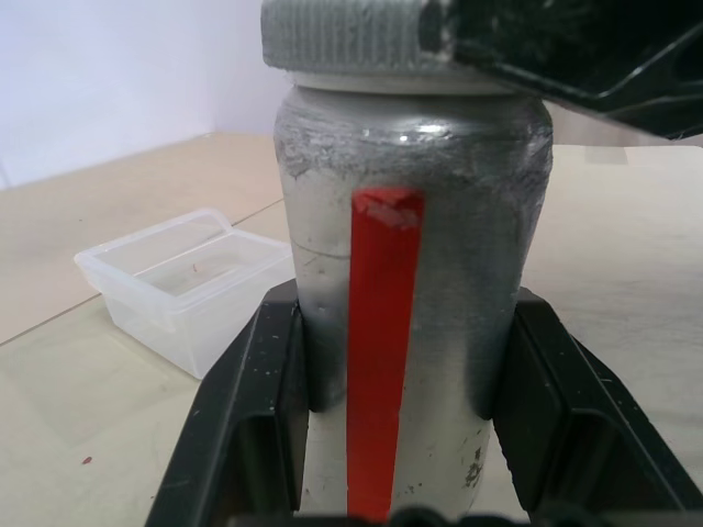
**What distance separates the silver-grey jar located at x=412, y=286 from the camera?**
6.2cm

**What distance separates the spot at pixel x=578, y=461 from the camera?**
6.3cm

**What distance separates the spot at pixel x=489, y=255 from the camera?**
6.2cm

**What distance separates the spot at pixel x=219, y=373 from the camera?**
6.6cm

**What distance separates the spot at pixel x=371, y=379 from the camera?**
7.1cm

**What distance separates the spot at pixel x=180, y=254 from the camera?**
29.5cm

